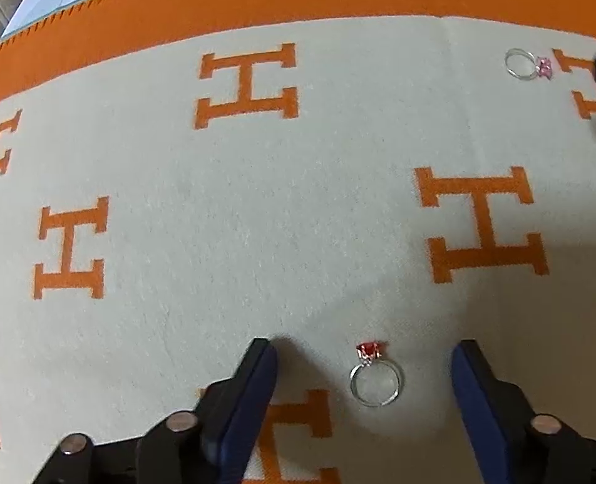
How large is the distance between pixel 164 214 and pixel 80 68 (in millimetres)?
125

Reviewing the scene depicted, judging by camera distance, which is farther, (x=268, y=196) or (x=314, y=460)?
(x=268, y=196)

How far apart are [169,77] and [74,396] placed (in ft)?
0.488

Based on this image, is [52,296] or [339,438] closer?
[339,438]

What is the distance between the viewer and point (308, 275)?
13.2 centimetres

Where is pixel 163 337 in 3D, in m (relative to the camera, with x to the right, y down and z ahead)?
(-0.051, 0.035, 0.134)

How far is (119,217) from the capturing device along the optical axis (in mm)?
150

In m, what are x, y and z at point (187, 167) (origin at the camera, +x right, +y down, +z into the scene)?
(-0.046, -0.030, 0.151)

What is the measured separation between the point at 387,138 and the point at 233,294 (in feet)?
0.269

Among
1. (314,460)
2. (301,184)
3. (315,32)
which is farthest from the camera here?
(315,32)

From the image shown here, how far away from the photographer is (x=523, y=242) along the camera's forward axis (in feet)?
0.404

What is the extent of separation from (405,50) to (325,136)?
0.059 metres

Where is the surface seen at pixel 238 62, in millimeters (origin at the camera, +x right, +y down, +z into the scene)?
(-30, -82, 164)

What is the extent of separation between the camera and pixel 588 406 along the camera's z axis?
4.02 inches

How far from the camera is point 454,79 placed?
0.146 metres

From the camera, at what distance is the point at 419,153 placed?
138 mm

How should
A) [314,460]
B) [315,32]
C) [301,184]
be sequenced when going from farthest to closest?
1. [315,32]
2. [301,184]
3. [314,460]

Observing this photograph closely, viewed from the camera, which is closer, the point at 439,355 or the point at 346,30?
the point at 439,355

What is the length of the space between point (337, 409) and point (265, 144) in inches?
3.99

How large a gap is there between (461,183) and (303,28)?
10.5 centimetres

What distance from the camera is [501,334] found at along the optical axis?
0.380 feet

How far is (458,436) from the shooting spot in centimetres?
10.9

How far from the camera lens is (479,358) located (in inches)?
3.81
